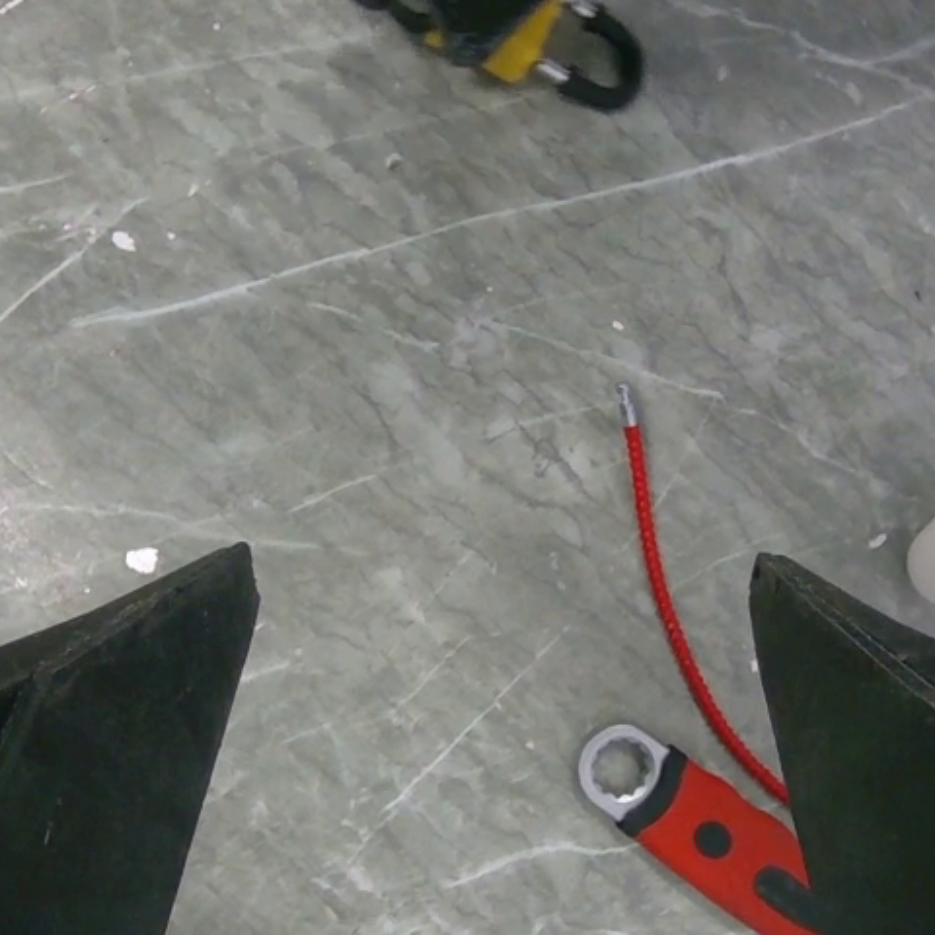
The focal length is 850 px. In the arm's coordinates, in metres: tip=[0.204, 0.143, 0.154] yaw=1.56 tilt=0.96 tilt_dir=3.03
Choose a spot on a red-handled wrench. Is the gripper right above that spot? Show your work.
Red-handled wrench: at (725, 846)
Spot straight below the gripper: (453, 549)
Offset right in the image ≈ 0.094 m
Offset up in the image ≈ -0.102 m
Image right, in the arm's axes = (cos(yaw), sin(yaw)) = (cos(1.56), sin(1.56)) = (0.011, 1.000)
Image up, in the arm's axes = (-sin(yaw), cos(yaw)) = (-1.000, 0.011)
Move = offset right × image right + offset up × image up = 0.094 × (0.011, 1.000) + (-0.102) × (-1.000, 0.011) = (0.103, 0.093) m
New position = tip + move = (0.204, 0.143) + (0.103, 0.093) = (0.307, 0.236) m
Length of the move = √(0.103² + 0.093²) = 0.139 m
Lined up (within 0.02 m)? 0.139 ≥ 0.02, so no
